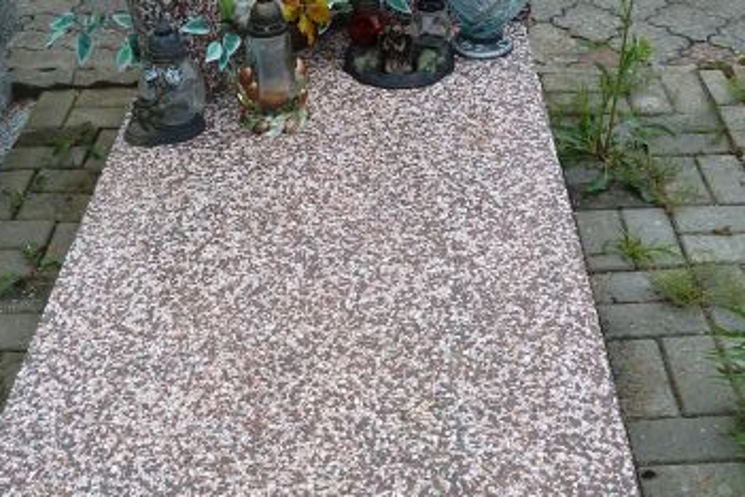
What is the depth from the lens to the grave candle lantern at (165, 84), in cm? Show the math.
Opposite edges: (175, 25), (148, 147)
Real size parallel to the image plane ≈ 24.4 cm
Apparent size = √((175 − 148)² + (147 − 25)²) = 125 px
Focal length ≈ 980 px
Depth = focal length × real size / apparent size = 980 × 24.4 / 125 = 191.3 cm
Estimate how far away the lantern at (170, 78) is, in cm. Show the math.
Opposite edges: (175, 26), (150, 148)
Real size parallel to the image plane ≈ 24.2 cm
Apparent size = √((175 − 150)² + (148 − 26)²) = 125 px
Depth = focal length × real size / apparent size = 980 × 24.2 / 125 = 189.7 cm
